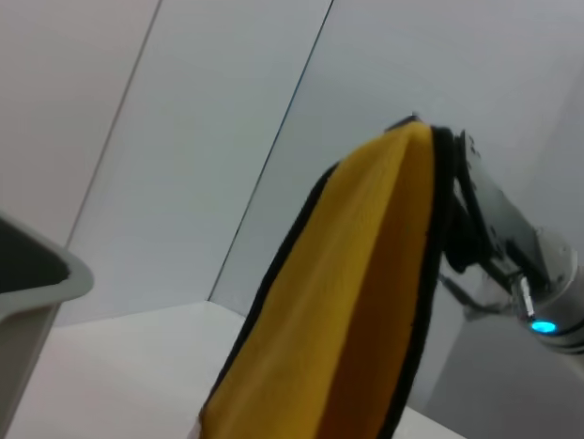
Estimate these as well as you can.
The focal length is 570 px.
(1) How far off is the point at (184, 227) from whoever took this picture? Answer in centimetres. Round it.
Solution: ~80 centimetres
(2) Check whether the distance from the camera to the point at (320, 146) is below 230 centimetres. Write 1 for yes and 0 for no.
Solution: 1
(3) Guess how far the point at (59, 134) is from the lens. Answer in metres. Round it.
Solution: ~0.53 metres
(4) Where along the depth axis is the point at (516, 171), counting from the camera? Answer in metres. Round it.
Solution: ~0.86 metres
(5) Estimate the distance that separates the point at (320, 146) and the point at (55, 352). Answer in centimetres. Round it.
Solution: ~50 centimetres
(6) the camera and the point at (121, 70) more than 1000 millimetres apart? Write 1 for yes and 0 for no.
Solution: 0
